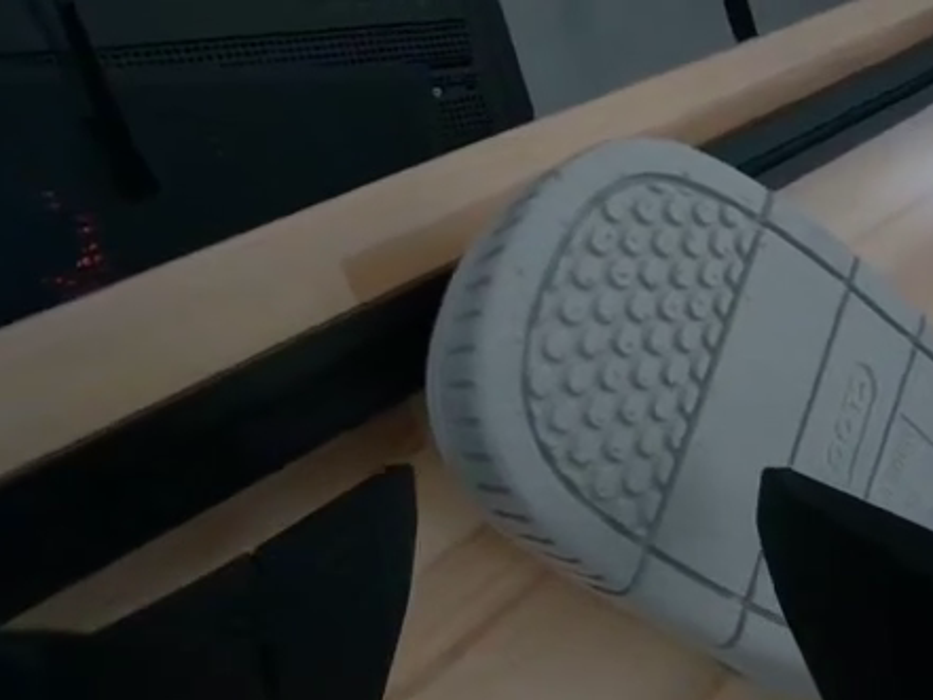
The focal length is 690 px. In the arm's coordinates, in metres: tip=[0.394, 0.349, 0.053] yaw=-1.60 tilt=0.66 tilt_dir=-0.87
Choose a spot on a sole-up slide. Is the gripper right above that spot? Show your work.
Sole-up slide: at (692, 402)
Spot straight below the gripper: (588, 506)
Error right in the image ≈ 0.015 m
Error up in the image ≈ 0.016 m
Image right, in the arm's axes = (cos(yaw), sin(yaw)) = (cos(-1.60), sin(-1.60)) = (-0.029, -1.000)
Image up, in the arm's axes = (-sin(yaw), cos(yaw)) = (1.000, -0.029)
Move = error right × image right + error up × image up = 0.015 × (-0.029, -1.000) + 0.016 × (1.000, -0.029) = (0.016, -0.015) m
Target = tip + move = (0.394, 0.349) + (0.016, -0.015) = (0.410, 0.334) m
Length of the move = √(0.016² + (-0.015)²) = 0.022 m
Lined up (within 0.02 m)? 0.022 ≥ 0.02, so no
